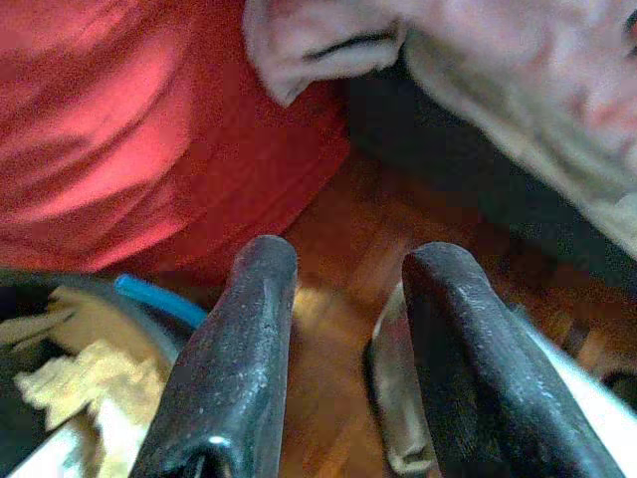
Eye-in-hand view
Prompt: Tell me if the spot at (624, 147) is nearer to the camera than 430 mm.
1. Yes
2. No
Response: 1. Yes

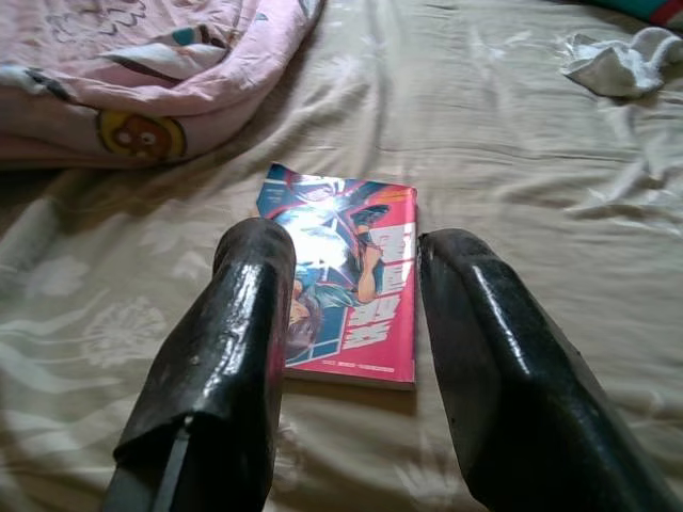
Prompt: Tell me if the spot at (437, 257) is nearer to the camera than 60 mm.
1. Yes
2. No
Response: 2. No

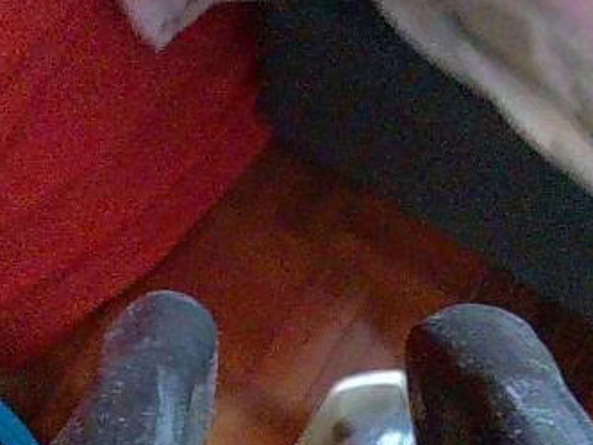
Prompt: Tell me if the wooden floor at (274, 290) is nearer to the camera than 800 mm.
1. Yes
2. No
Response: 1. Yes

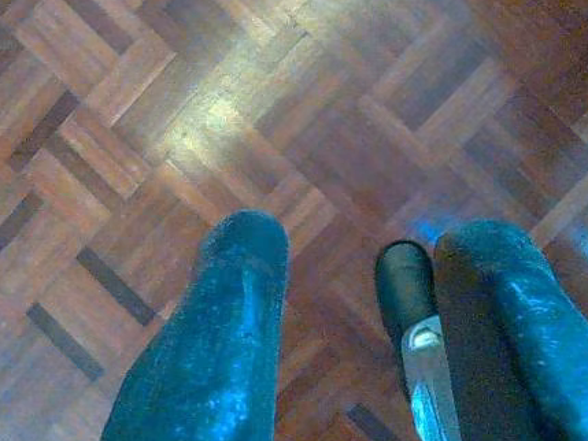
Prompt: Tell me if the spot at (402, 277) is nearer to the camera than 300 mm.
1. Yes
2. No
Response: 2. No

